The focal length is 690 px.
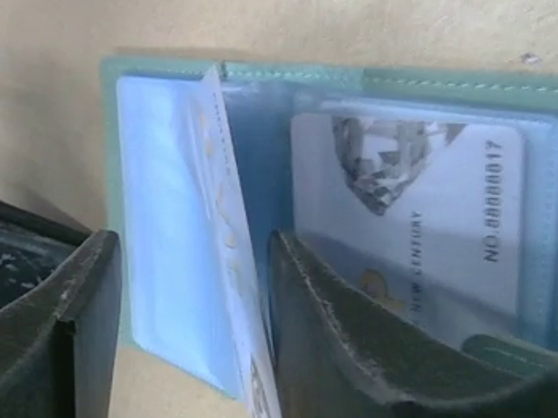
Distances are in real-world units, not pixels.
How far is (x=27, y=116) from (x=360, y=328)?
217 mm

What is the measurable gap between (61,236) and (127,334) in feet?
0.154

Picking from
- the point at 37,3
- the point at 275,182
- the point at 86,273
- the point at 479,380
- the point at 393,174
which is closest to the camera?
the point at 479,380

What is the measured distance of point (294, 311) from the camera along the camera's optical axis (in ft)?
0.380

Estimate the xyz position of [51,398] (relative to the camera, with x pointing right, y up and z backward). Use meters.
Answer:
(-0.027, -0.023, -0.081)

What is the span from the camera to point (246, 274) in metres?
0.169

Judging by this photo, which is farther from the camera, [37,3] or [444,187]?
[37,3]

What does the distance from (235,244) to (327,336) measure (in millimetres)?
83

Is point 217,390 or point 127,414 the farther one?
point 127,414

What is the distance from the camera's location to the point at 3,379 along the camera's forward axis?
0.069m

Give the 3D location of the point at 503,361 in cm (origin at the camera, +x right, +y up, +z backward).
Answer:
(4.6, -3.1, -15.0)

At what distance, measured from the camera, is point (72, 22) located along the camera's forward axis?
0.235 m

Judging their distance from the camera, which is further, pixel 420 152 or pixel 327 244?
pixel 327 244

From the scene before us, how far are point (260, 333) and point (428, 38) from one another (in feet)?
0.254

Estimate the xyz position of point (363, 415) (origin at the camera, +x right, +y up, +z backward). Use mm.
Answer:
(8, -20, -68)

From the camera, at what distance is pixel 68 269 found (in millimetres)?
115

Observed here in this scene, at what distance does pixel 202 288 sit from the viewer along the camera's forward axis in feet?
0.684

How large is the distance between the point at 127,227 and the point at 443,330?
4.63 inches

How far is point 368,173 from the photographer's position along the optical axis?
6.29 inches

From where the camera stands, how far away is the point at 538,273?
0.465 feet

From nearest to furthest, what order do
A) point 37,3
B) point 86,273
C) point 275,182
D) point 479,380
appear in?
1. point 479,380
2. point 86,273
3. point 275,182
4. point 37,3

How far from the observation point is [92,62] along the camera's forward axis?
23.3 centimetres
